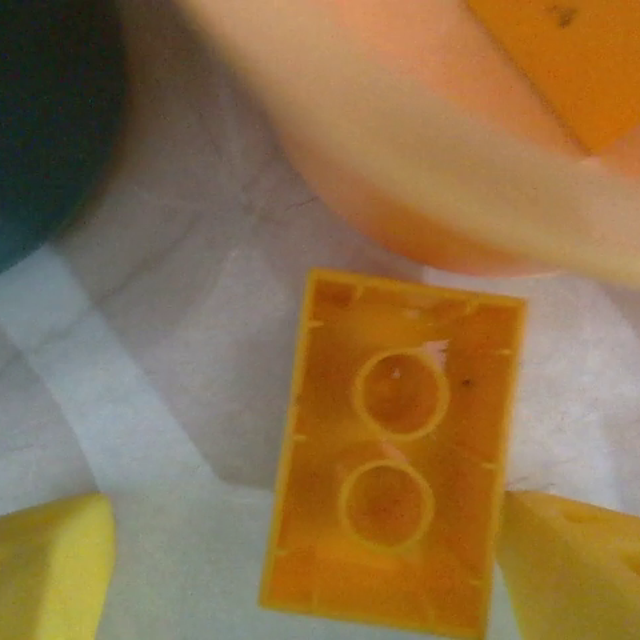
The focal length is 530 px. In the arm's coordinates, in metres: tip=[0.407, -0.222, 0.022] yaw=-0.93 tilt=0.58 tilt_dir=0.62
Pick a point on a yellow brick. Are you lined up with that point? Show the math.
Yellow brick: at (608, 60)
Going straight down, the gripper lands at: (304, 519)
Gap right in the picture ≈ 0.046 m
Gap up in the picture ≈ 0.072 m
Picture right, in the arm's axes = (cos(yaw), sin(yaw)) = (cos(-0.93), sin(-0.93)) = (0.598, -0.802)
Picture up, in the arm's axes = (-sin(yaw), cos(yaw)) = (0.802, 0.598)
Move = gap right × picture right + gap up × picture up = 0.046 × (0.598, -0.802) + 0.072 × (0.802, 0.598) = (0.085, 0.006) m
Goal = tip + move = (0.407, -0.222) + (0.085, 0.006) = (0.492, -0.216) m
Length of the move = √(0.085² + 0.006²) = 0.085 m
Lined up (within 0.02 m)? 0.085 ≥ 0.02, so no
